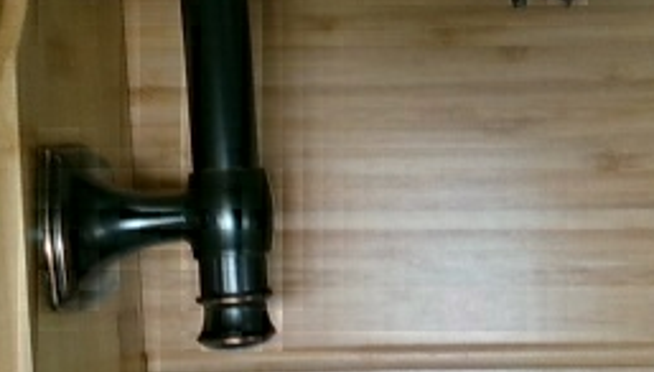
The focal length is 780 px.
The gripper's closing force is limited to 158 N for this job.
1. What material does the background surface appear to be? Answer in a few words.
Light brown grained wood
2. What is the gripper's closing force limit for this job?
The closing force limit is 158 N.
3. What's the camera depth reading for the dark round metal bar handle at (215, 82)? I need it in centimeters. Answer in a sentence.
From the lens, the dark round metal bar handle at (215, 82) is about 25.5 cm away.
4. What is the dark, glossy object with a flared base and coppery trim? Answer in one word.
Handle
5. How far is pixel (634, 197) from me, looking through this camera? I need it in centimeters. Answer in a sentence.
Pixel (634, 197) has a depth from the camera of 29.9 cm.
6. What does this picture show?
A dark metal bar with copper-coloured edges is held by a flared mount on a light wooden surround, with wood grain behind it.
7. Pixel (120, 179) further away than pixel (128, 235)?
yes
